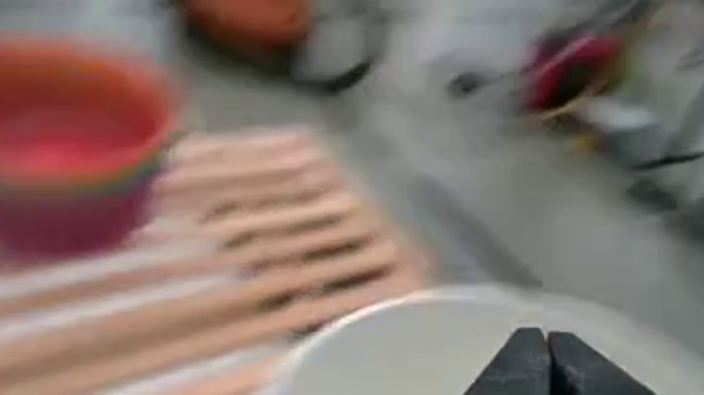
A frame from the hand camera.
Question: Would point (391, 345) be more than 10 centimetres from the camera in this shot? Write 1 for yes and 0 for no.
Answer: 1

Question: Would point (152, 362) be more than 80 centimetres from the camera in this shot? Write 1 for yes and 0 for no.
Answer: 0

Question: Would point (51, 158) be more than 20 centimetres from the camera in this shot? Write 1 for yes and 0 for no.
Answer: 1

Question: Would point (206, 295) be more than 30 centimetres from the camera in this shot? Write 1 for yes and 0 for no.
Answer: 1

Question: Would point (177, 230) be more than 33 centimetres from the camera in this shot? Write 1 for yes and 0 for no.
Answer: 1

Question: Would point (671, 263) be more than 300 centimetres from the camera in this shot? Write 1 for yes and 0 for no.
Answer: 0

